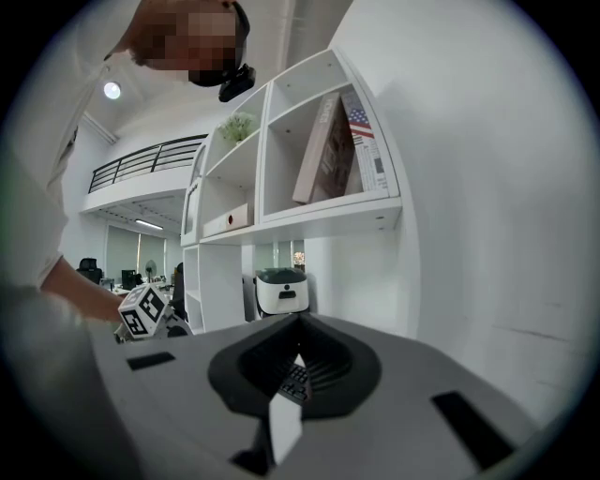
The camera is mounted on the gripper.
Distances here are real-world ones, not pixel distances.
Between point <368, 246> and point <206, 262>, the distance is 735 mm.
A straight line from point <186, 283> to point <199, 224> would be 391 mm long.
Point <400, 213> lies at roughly 193 mm from the camera.
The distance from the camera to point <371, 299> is 573 mm.
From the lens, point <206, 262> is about 547 mm away.
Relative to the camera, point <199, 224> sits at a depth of 536 mm.
